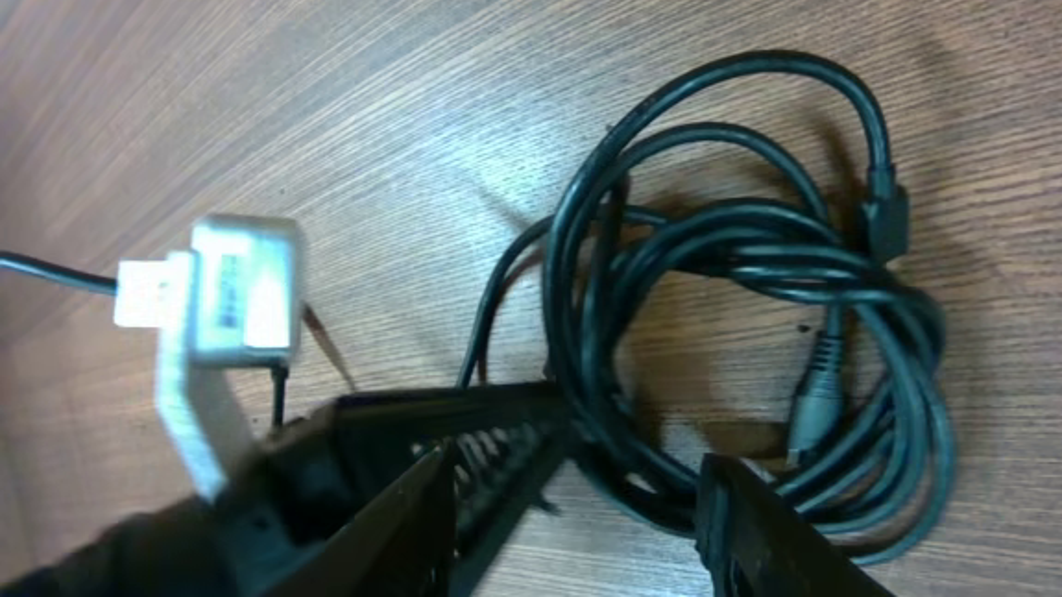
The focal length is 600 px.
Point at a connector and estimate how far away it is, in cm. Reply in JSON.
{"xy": [819, 400], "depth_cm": 18.3}
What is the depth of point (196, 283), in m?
0.155
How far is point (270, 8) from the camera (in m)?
0.326
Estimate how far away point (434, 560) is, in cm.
8.3
